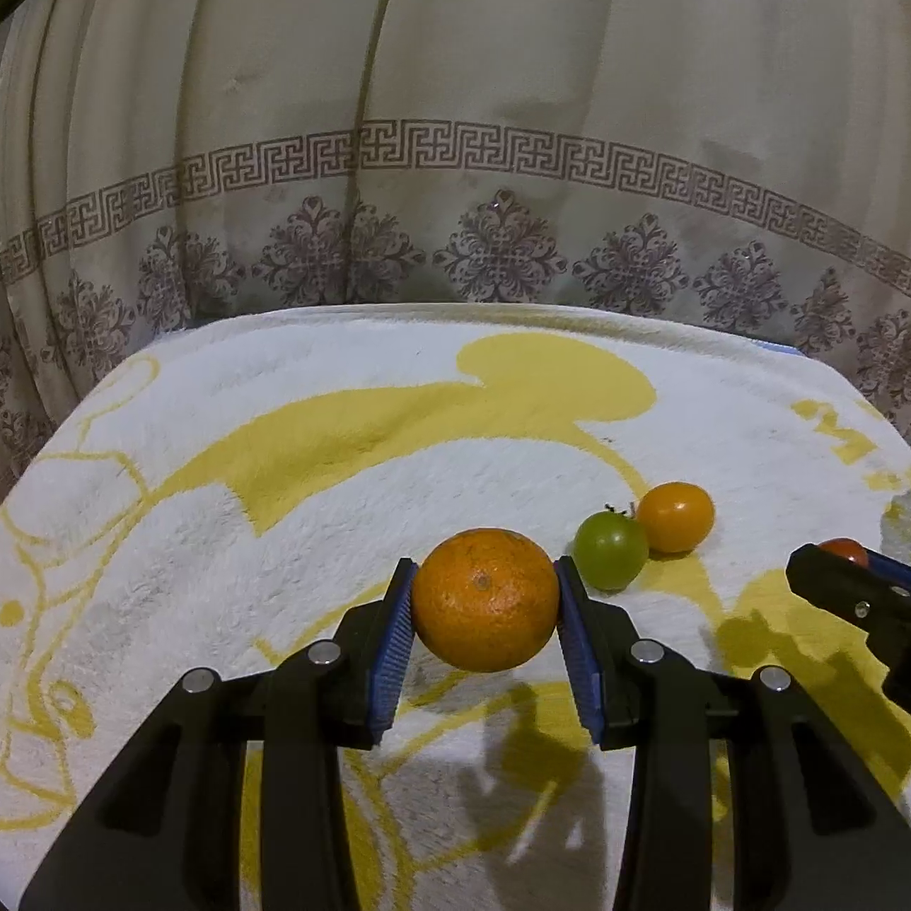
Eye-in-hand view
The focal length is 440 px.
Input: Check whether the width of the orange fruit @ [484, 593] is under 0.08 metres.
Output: Yes.
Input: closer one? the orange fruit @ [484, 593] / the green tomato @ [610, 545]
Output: The orange fruit.
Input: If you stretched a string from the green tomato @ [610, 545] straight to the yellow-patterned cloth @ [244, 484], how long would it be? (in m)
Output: Around 0.183 metres.
